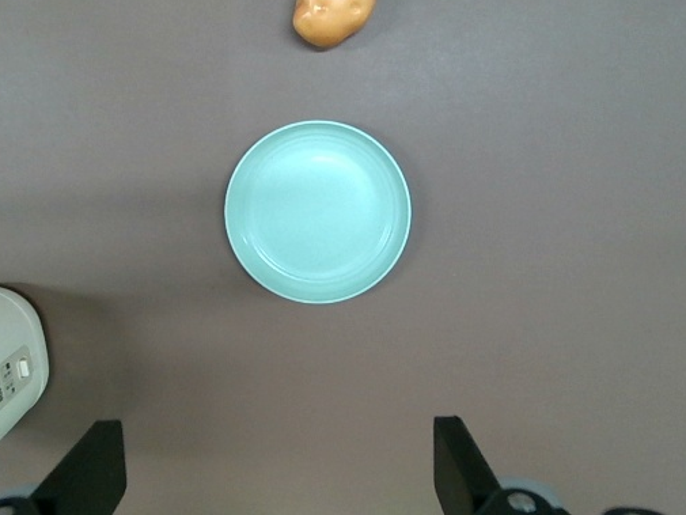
Operator: quick q: the spot at pixel (402, 379) under 40 inches from the cam?
Robot: Yes.
Operator: I'd like to know the distance between the green plate at (318, 211) and the spot at pixel (272, 228). In inches, please. Reply in plain English.
Robot: From the green plate at (318, 211) to the spot at pixel (272, 228) it is 2 inches.
Operator: What's the z-distance of the green plate at (318, 211) from the camera? In inches, please. Reply in plain English.
Robot: In this image, the depth of the green plate at (318, 211) is roughly 23 inches.
Operator: Could you check which is nearer to the camera, the spot at pixel (463, 477) or the spot at pixel (272, 228)? Reply in plain English.
Robot: Of the two, the spot at pixel (463, 477) and the spot at pixel (272, 228), the one nearest the camera is the spot at pixel (463, 477).
Operator: Tell me the distance from the viewpoint to the spot at pixel (158, 227). In inches, please. Reply in plain English.
Robot: The camera sees the spot at pixel (158, 227) at a depth of 23 inches.
Operator: Please tell me the depth of the spot at pixel (398, 158) as seen from the camera. In inches, please. Reply in plain English.
Robot: The distance between the camera and the spot at pixel (398, 158) comes out to 23 inches.
Operator: Calculate the distance from the spot at pixel (398, 158) to the spot at pixel (508, 458). In inches, please. Reply in plain English.
Robot: The straight-line distance between the spot at pixel (398, 158) and the spot at pixel (508, 458) is 16 inches.
